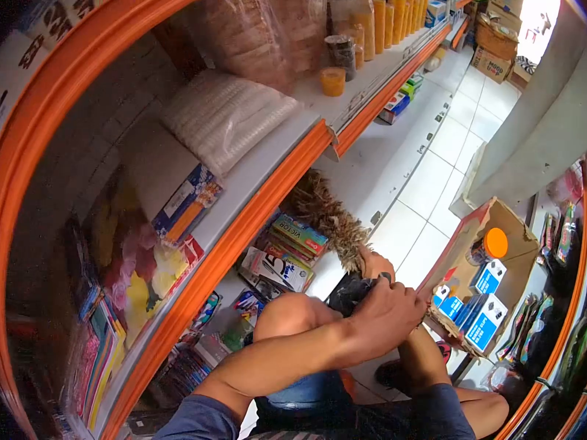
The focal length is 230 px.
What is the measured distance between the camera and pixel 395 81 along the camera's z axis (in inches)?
14.65

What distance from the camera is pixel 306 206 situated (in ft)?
2.105

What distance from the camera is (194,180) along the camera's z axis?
0.781 feet

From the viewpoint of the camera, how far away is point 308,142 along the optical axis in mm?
274

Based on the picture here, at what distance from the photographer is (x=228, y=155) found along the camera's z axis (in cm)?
23.9

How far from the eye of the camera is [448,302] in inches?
22.45

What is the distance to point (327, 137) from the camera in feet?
0.967

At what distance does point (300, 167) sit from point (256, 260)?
1.240 feet

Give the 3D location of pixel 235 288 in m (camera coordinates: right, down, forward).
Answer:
(-0.174, 0.206, 0.641)

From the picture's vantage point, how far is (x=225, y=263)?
261 mm

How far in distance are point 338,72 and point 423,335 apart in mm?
511

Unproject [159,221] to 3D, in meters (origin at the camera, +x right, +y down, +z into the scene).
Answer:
(-0.157, 0.001, 0.231)

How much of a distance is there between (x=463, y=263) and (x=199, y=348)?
0.896 metres

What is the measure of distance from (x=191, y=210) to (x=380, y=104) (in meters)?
0.374

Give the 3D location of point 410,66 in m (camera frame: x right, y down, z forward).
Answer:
(0.270, -0.362, 0.384)

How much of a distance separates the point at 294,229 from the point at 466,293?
0.668 m

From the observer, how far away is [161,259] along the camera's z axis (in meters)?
0.247
